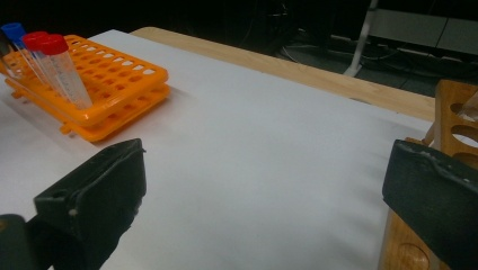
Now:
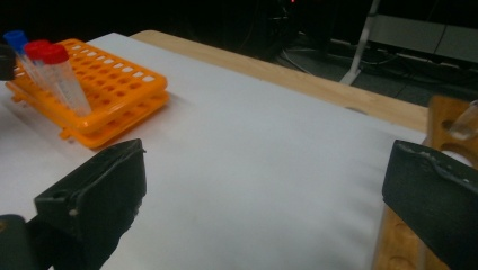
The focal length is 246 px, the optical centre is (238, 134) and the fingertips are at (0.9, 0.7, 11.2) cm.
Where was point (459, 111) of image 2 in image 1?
[468, 95]
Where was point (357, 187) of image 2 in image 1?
[362, 178]
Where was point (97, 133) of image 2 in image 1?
[98, 126]
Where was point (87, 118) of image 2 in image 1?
[87, 111]
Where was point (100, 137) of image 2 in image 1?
[102, 131]
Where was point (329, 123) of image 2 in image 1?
[333, 113]
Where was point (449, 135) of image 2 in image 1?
[458, 118]
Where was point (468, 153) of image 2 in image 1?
out of view
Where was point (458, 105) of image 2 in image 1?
[467, 88]
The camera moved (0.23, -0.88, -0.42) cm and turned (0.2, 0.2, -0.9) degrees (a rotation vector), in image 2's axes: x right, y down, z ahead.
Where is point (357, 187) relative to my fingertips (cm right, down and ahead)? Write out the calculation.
Same point in image 1: (362, 178)
Lens distortion: small
With the camera's turn undone = (362, 178) rotated by (-0.2, -0.2, 0.9) degrees = (360, 181)
Shift in y = 181 - 187 = -6 px, too small to triangulate
Depth ≈ 24.7 cm
Right of the camera ≈ 12.1 cm
Down from the camera ≈ 5.3 cm
Offset = (right, down, depth) - fingertips = (12.1, 5.3, 24.7) - (0.9, 0.7, 11.2) = (11.2, 4.6, 13.5) cm
Would closing now pinch that exact spot? no
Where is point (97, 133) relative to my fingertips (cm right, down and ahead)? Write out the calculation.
Same point in image 1: (98, 126)
Lens distortion: small
With the camera's turn undone = (98, 126) rotated by (-0.2, -0.2, 0.9) degrees = (97, 125)
Shift in y = 125 - 133 = -8 px, too small to triangulate
Depth ≈ 27.6 cm
Right of the camera ≈ -16.0 cm
Down from the camera ≈ -0.1 cm
Offset = (right, down, depth) - fingertips = (-16.0, -0.1, 27.6) - (0.9, 0.7, 11.2) = (-16.9, -0.8, 16.4) cm
Would closing now pinch that exact spot? no
